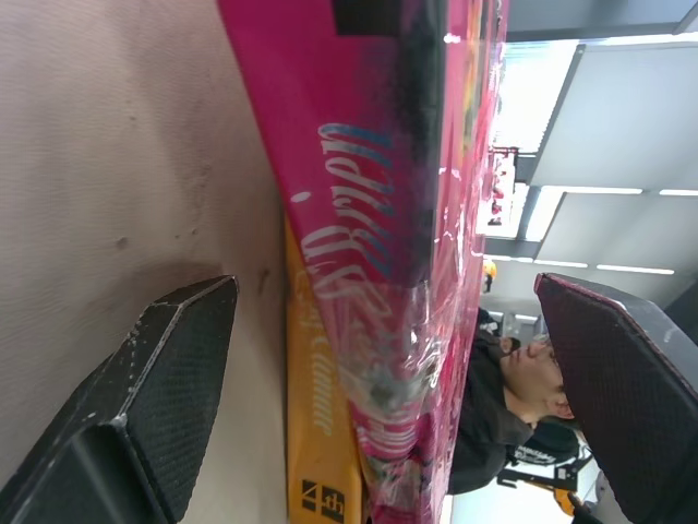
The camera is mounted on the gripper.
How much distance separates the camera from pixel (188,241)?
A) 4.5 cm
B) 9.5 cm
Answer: B)
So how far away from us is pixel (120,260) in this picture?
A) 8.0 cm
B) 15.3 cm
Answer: A)
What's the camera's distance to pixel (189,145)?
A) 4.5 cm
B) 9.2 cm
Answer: B)
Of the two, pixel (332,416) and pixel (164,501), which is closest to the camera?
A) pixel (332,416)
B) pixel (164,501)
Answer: B)
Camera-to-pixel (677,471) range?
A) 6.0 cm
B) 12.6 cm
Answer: A)
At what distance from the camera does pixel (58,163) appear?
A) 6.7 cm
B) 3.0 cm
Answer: A)
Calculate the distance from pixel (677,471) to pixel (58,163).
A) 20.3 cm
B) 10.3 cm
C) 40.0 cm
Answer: B)
